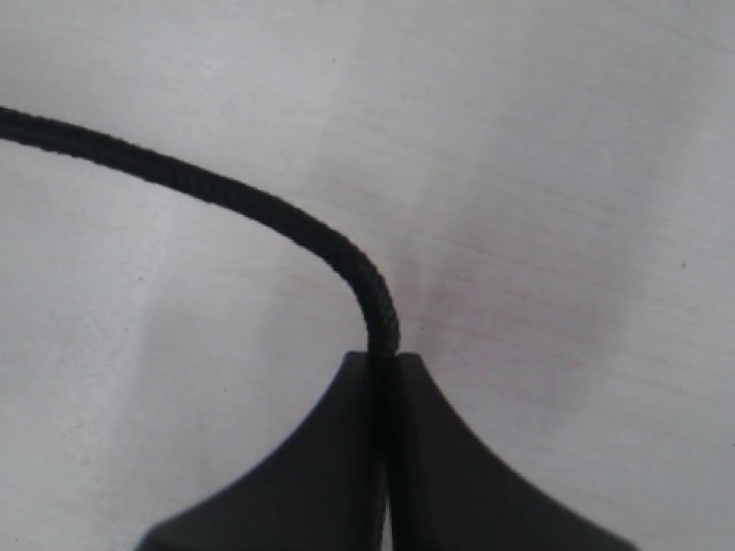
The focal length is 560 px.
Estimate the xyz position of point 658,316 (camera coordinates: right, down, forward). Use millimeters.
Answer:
(78, 17, 153)

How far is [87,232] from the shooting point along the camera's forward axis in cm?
13.9

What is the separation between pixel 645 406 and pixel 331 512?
125 millimetres

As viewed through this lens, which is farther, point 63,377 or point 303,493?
point 63,377

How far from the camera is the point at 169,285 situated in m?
0.142

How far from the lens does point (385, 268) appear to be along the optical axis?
14.6cm

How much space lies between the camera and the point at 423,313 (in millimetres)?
148

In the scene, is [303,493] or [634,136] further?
[634,136]

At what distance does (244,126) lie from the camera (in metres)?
0.139

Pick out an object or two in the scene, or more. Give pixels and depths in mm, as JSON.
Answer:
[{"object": "bench", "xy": [551, 172], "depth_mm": 146}]

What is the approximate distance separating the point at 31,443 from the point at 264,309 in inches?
2.64

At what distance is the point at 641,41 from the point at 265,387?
0.130 m

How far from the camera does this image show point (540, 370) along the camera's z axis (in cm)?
15.2

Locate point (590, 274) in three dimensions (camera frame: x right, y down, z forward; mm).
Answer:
(59, 6, 150)

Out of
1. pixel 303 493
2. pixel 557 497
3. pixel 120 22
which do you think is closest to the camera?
pixel 303 493

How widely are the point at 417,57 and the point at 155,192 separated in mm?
72

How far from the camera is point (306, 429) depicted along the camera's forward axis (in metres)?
0.084

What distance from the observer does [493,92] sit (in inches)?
5.64
